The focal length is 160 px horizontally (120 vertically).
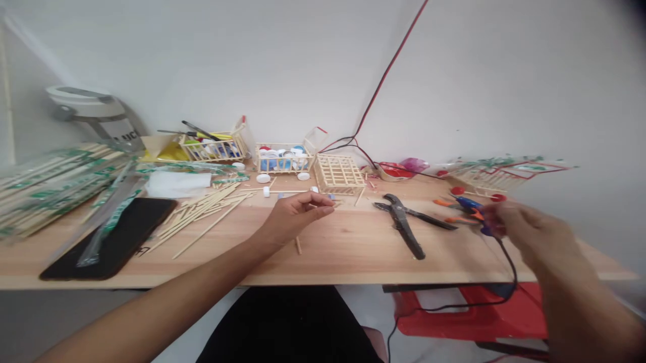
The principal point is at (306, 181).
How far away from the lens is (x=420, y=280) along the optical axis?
0.268 metres

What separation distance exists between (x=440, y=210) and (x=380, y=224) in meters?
0.208

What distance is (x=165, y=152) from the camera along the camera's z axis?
362 mm

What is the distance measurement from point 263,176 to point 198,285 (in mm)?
268

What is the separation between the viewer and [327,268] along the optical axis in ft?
0.868

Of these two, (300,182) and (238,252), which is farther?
(300,182)

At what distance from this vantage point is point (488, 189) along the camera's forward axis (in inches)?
18.29

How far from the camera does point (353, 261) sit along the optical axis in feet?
0.901

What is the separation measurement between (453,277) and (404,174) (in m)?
0.336

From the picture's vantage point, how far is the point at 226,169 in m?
0.395

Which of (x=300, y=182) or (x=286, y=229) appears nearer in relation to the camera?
(x=286, y=229)

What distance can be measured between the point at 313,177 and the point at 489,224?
1.174 feet

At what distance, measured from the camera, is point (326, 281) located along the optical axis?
0.256 meters

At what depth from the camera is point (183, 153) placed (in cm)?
40.5

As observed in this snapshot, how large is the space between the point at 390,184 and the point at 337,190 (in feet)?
0.645

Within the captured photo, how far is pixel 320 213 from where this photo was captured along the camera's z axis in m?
0.234

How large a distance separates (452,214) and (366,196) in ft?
0.755

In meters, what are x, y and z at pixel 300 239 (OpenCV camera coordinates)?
(-0.011, 0.141, 0.291)

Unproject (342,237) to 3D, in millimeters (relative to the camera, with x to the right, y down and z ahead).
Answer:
(69, 141, 306)

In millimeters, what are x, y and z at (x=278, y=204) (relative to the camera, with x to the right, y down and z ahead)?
(-40, 44, 231)
